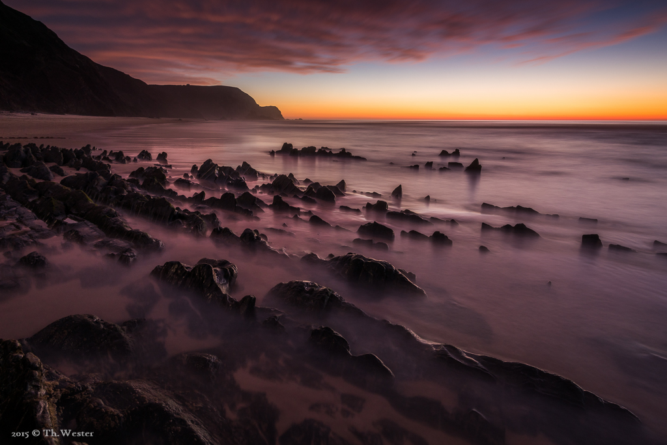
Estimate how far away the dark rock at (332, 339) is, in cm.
222.7
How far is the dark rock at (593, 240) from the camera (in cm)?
481.6
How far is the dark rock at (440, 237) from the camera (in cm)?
460.2
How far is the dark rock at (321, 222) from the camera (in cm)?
515.6
